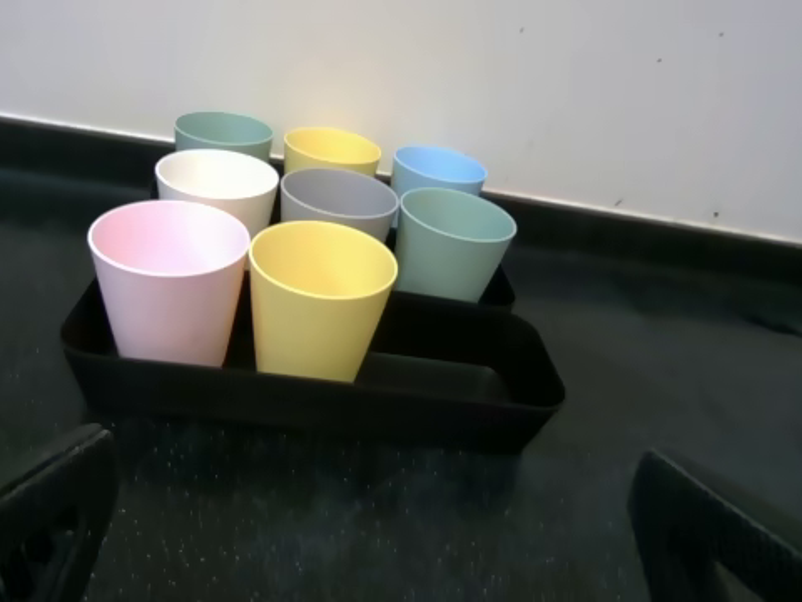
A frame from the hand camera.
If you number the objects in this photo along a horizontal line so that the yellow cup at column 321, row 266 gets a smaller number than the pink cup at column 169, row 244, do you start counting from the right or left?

right

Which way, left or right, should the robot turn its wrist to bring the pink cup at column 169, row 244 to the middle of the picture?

left

